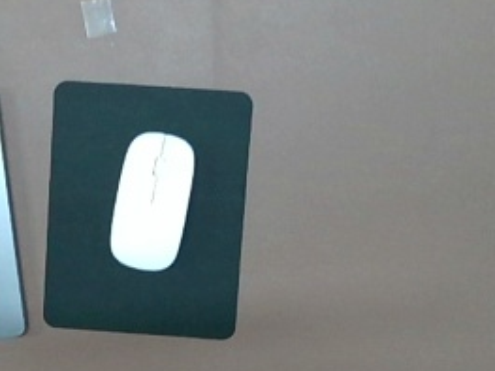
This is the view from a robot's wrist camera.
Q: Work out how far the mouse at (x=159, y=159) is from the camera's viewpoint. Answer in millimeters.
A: Its depth is about 600 millimeters.
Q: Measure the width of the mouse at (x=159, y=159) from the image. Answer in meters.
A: The mouse at (x=159, y=159): about 0.057 meters.
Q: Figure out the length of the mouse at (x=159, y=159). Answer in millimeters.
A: Roughly 114 millimeters.
